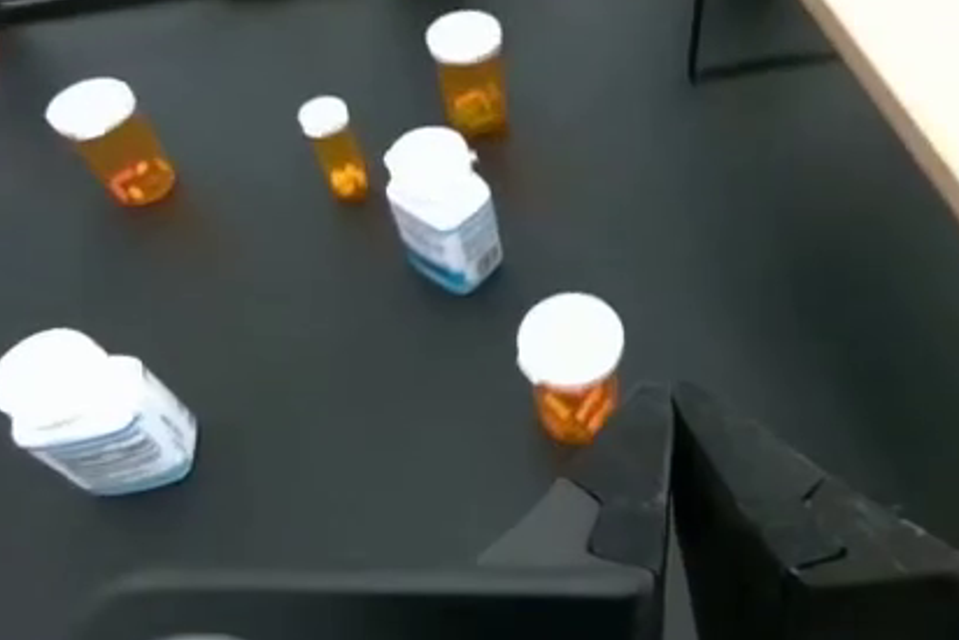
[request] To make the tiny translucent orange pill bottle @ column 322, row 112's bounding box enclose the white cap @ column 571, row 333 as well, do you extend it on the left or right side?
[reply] right
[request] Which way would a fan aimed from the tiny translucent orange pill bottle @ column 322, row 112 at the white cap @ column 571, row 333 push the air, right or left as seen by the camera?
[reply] right
